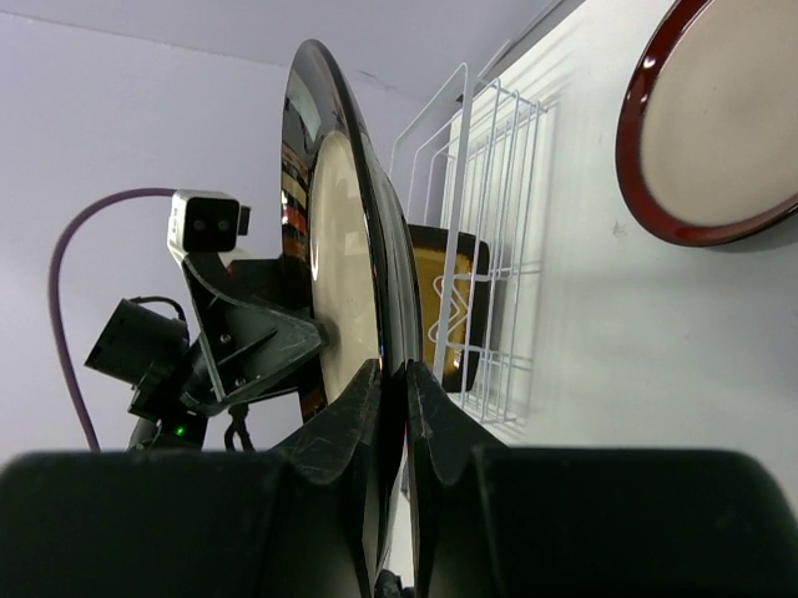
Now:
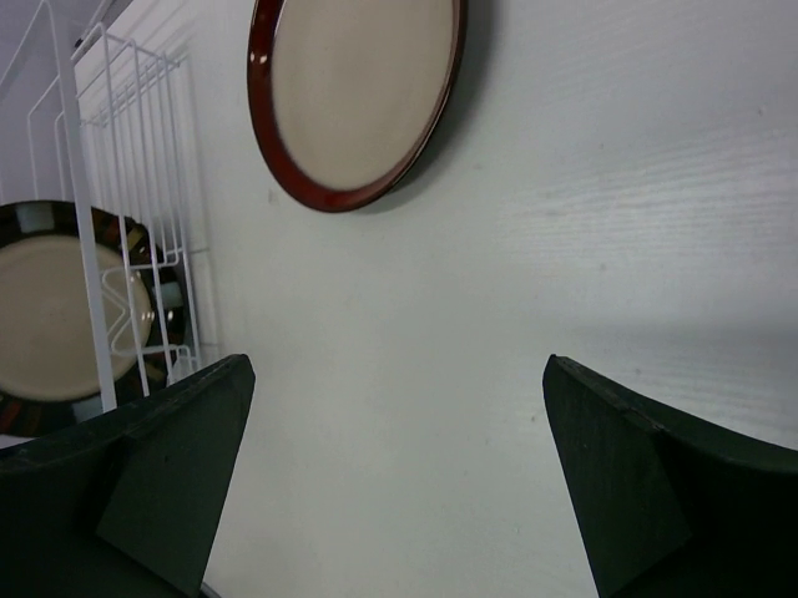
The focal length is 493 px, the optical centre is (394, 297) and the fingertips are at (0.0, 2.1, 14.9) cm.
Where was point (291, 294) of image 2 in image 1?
[617, 322]
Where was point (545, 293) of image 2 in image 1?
out of view
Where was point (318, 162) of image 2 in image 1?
[679, 197]
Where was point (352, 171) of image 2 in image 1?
[717, 208]
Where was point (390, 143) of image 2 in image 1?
[772, 184]
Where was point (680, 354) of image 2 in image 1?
out of view
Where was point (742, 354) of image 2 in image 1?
out of view
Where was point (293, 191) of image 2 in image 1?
[646, 222]
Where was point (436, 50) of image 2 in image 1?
out of view
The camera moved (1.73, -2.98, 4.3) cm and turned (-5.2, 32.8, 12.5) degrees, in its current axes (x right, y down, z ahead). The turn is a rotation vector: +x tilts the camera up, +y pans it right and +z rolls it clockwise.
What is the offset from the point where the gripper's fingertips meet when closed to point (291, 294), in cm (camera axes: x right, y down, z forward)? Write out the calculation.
Match in image 1: (617, 322)
Lens distortion: small
Without the rotation = (617, 322) rotated by (5.2, -32.8, -12.5) degrees = (318, 261)
Disparity in y = 261 − 294 = -33 px
Pixels from centre = 261 − 297 = -36 px
Depth = (focal length × move down − pixels from centre × move ahead) / disparity = (493 × (-2.98) − (-36) × 4.3) / (-33) = (-1469.14 − (-154.8)) / (-33) = -1314.34 / (-33) = 39.8 cm
Right of the camera = (x − centre x) × depth / focal length = (291 − 394) × 39.8 / 493 = -8.3 cm
Down from the camera = (y − centre y) × depth / focal length = (294 − 297) × 39.8 / 493 = -0.2 cm
Offset = (right, down, depth) − fingertips = (-8.3, -0.2, 39.8) − (0.0, 2.1, 14.9) = (-8.3, -2.3, 24.9) cm
Between the fingers? no
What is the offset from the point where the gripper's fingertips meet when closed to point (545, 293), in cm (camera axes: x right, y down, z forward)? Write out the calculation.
Match in image 1: out of view, so can't triangulate
Estimated depth ≈ 25.1 cm
Right of the camera = (x − centre x) × depth / focal length = (545 − 394) × 25.1 / 493 = 7.7 cm
Down from the camera = (y − centre y) × depth / focal length = (293 − 297) × 25.1 / 493 = -0.2 cm
Offset = (right, down, depth) − fingertips = (7.7, -0.2, 25.1) − (0.0, 2.1, 14.9) = (7.7, -2.3, 10.2) cm
Between the fingers? no
